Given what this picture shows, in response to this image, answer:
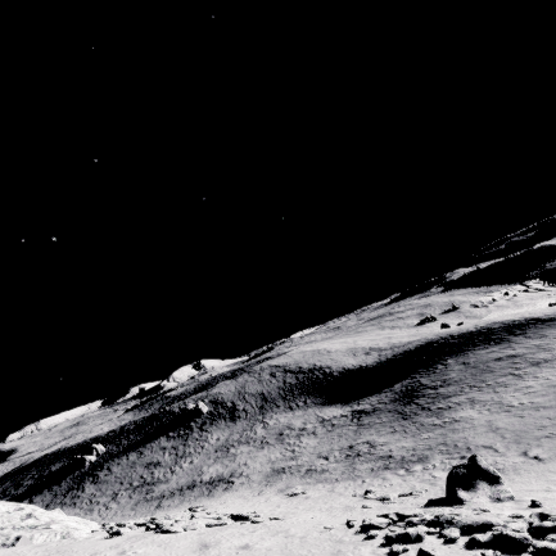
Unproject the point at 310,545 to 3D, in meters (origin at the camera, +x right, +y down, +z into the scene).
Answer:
(1.28, 10.14, 14.82)

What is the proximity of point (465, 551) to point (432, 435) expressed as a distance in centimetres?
2859

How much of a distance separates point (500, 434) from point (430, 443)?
687 cm

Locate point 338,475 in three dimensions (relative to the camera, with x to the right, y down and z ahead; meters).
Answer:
(5.98, 19.25, 37.93)

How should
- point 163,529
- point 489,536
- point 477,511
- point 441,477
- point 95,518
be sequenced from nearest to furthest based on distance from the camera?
1. point 489,536
2. point 477,511
3. point 163,529
4. point 441,477
5. point 95,518

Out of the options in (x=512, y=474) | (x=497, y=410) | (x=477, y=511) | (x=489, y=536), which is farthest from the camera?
(x=497, y=410)

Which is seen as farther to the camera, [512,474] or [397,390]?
[397,390]

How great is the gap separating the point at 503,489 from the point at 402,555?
37.8 ft

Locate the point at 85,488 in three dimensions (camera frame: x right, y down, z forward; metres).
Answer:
(-32.63, 37.03, 73.78)

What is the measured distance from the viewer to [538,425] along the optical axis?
94.3ft

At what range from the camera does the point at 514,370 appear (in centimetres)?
4729

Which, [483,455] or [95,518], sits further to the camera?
[95,518]

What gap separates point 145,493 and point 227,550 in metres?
54.9

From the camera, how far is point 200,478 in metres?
59.8

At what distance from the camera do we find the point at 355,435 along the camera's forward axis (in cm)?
5159

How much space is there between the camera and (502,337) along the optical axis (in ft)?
210

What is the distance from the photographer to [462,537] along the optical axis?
1299 centimetres

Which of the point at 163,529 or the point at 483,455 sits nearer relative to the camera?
the point at 163,529

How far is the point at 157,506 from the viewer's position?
2146 inches

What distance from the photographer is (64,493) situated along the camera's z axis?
2952 inches

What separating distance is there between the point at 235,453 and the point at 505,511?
55.1 metres

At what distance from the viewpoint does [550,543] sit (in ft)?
33.4

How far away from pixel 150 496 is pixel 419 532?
57.5m
